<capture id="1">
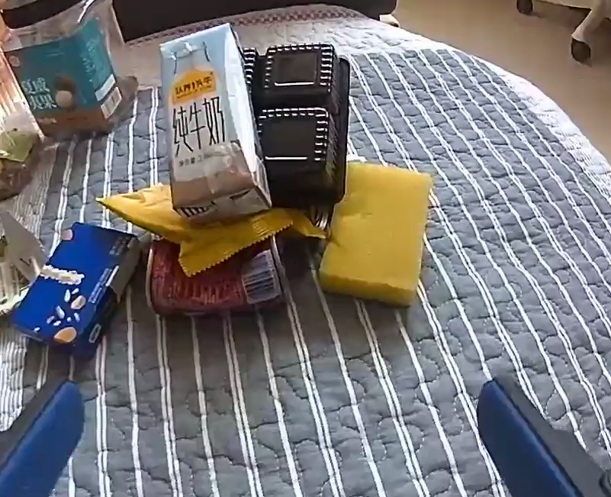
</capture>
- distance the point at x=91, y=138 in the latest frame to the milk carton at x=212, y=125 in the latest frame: 9 inches
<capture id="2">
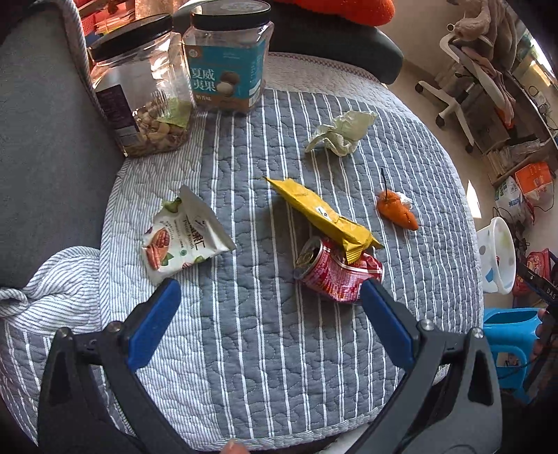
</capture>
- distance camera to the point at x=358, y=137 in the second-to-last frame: 16 inches
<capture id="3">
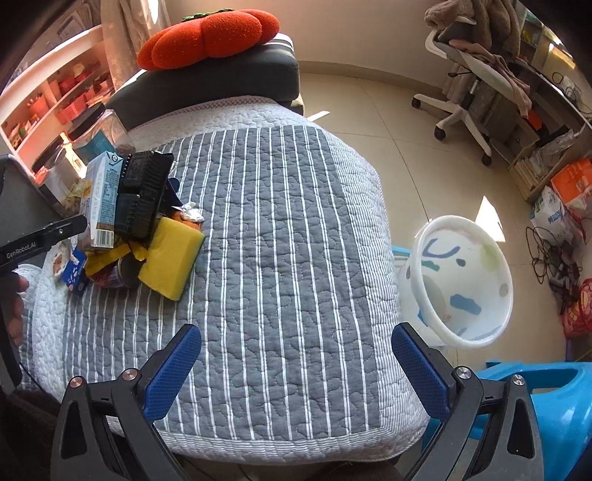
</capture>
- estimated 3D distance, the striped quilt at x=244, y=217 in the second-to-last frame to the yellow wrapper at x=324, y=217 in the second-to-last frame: 3 inches
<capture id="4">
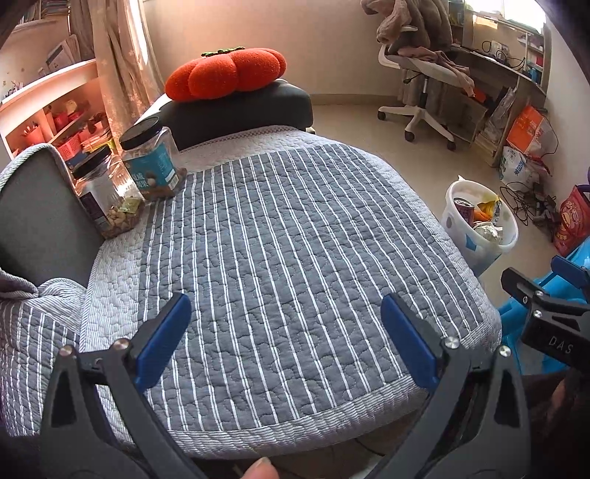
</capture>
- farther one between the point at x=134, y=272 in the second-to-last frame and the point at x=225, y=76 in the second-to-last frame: the point at x=225, y=76 in the second-to-last frame
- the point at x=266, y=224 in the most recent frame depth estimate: 15 inches
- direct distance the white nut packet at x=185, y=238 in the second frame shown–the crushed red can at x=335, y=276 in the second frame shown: 6 inches
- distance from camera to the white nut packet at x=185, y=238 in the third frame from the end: 8 inches
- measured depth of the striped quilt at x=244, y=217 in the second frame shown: 9 inches
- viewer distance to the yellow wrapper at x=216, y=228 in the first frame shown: 10 inches
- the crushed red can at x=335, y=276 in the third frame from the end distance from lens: 8 inches
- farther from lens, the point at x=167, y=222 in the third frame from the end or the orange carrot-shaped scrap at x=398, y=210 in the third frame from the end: the orange carrot-shaped scrap at x=398, y=210 in the third frame from the end
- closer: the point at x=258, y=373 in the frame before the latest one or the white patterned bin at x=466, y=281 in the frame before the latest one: the point at x=258, y=373 in the frame before the latest one
